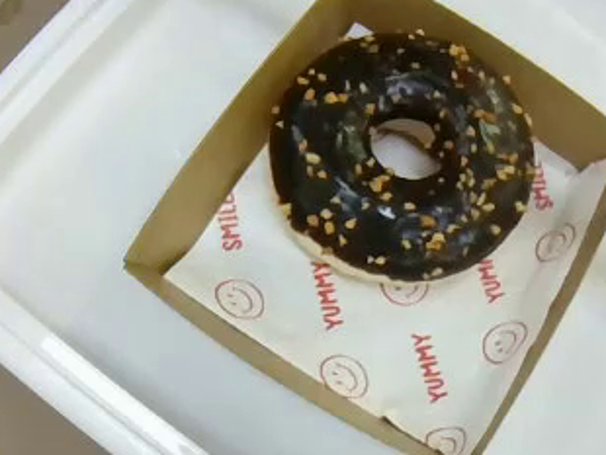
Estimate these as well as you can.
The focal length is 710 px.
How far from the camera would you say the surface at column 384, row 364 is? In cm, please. 23.9 cm
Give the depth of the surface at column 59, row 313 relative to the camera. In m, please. 0.234 m
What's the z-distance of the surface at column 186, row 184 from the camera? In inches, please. 9.1 in
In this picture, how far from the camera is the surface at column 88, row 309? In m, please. 0.236 m
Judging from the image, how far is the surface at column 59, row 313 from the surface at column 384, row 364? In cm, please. 11.4 cm
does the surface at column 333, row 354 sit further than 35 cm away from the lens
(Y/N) N
